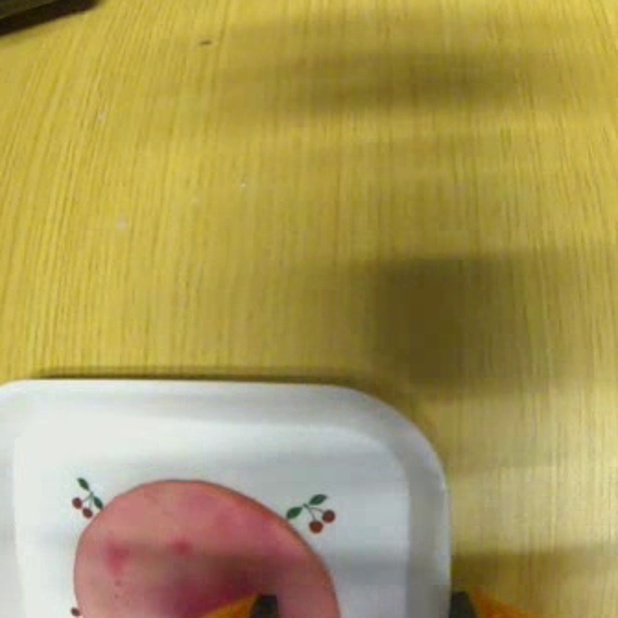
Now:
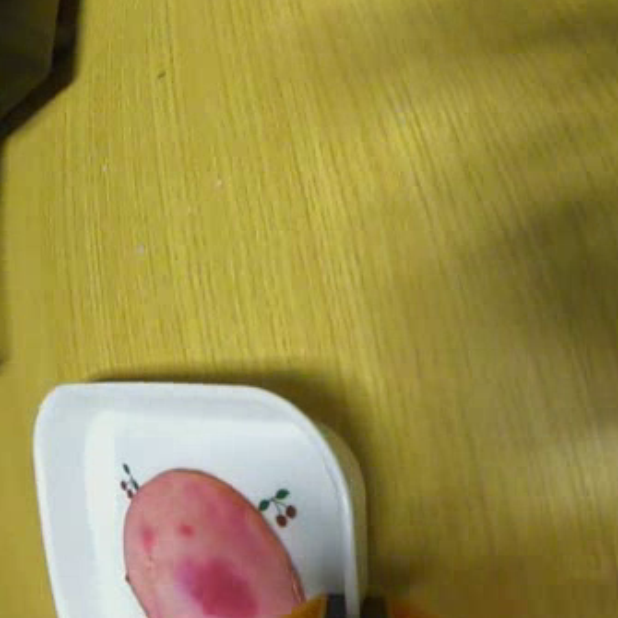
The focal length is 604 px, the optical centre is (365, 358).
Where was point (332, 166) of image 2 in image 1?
[368, 208]
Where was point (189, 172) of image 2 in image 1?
[202, 156]
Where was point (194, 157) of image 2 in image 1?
[214, 143]
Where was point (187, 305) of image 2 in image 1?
[152, 297]
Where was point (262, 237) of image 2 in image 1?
[266, 253]
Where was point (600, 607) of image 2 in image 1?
out of view
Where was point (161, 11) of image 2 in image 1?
out of view
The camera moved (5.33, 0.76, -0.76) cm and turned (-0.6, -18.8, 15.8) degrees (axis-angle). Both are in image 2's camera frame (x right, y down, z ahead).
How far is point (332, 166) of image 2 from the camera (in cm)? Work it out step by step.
Same point in image 1: (368, 208)
Lens distortion: too large to triangulate
Depth by eye ≈ 17.8 cm
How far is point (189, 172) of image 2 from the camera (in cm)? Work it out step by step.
Same point in image 1: (202, 156)
Lens distortion: too large to triangulate
Depth by eye ≈ 20.5 cm
